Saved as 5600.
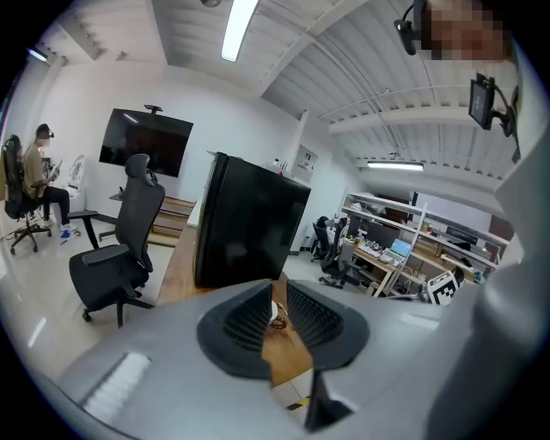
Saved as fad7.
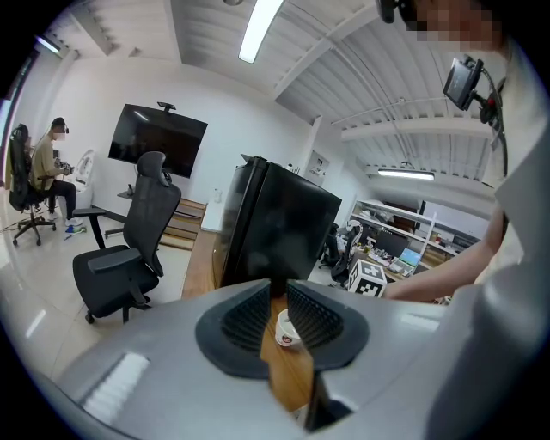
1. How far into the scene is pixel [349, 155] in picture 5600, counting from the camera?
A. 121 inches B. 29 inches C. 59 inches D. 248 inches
A
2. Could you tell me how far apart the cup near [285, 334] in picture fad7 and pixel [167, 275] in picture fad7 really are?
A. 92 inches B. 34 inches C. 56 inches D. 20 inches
C
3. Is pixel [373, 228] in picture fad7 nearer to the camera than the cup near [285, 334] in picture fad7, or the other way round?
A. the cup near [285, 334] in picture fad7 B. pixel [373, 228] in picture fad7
A
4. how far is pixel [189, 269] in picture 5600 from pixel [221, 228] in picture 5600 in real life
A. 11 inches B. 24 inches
A
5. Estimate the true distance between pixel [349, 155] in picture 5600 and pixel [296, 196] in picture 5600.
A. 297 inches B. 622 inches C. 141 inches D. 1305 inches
C
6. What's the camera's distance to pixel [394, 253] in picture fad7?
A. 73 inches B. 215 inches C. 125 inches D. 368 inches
A
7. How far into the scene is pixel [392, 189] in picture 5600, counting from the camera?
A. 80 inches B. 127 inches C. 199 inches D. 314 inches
B
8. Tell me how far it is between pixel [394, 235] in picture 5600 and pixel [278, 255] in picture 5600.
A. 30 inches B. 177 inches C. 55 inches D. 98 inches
D
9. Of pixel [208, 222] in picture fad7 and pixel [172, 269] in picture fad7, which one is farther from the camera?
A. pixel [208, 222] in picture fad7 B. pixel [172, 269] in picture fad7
B
